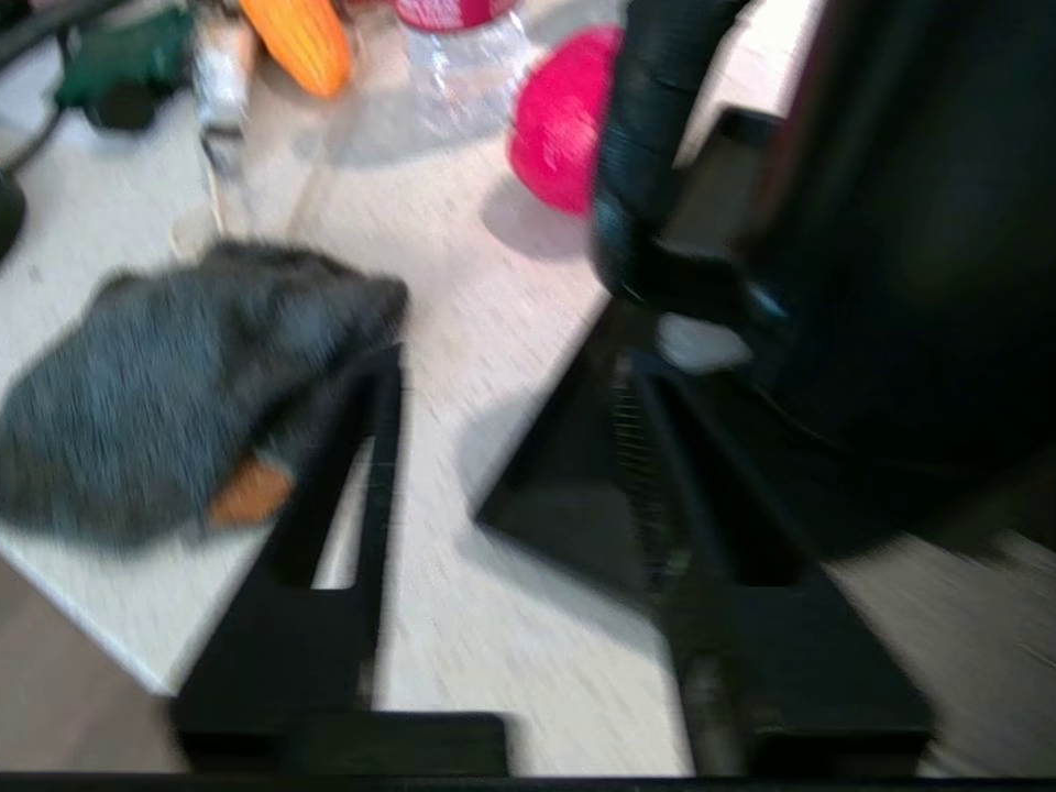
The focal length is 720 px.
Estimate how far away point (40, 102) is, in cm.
45.2
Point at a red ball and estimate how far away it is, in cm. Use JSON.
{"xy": [560, 113], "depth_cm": 29.2}
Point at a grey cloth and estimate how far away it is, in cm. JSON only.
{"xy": [183, 383], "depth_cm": 27.8}
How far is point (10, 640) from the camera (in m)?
0.983
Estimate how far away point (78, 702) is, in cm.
91.9
